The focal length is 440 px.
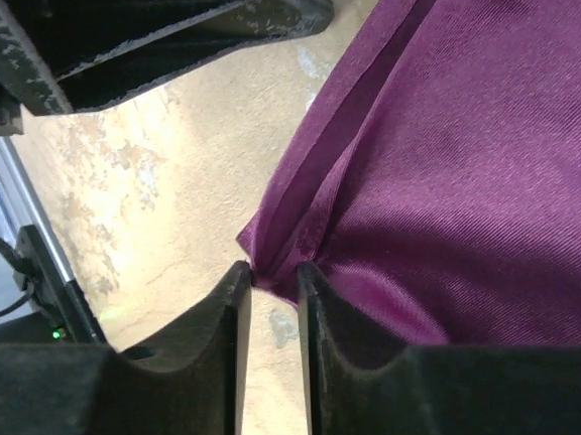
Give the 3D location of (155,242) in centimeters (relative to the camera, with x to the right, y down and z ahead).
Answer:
(-7.5, 1.4, 24.0)

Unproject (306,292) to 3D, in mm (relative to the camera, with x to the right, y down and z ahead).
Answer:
(4, 22, 126)

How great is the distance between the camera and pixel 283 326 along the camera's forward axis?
0.18 metres

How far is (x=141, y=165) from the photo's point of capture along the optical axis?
0.764 feet

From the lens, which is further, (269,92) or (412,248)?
(269,92)

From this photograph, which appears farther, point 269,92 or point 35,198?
point 35,198

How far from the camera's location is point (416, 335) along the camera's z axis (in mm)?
133

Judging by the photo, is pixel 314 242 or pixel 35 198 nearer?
pixel 314 242

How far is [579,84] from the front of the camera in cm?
9.7

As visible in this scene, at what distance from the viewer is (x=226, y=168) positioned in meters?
0.19

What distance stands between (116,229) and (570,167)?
9.50 inches

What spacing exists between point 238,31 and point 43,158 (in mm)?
269

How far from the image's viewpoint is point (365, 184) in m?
0.14

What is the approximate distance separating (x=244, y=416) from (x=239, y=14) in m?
0.18

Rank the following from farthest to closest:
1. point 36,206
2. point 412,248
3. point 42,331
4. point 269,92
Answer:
point 36,206, point 42,331, point 269,92, point 412,248

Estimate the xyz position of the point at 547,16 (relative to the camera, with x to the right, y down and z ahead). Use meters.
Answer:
(0.057, -0.045, 0.099)

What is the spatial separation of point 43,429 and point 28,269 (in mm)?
375

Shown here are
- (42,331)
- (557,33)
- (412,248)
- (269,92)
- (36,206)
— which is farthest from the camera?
(36,206)

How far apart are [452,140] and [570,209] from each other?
0.107 ft

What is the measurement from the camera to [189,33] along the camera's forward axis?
0.12 metres

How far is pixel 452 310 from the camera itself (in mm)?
126

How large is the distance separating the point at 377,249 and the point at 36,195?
0.33m

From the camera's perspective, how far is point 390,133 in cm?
12.8
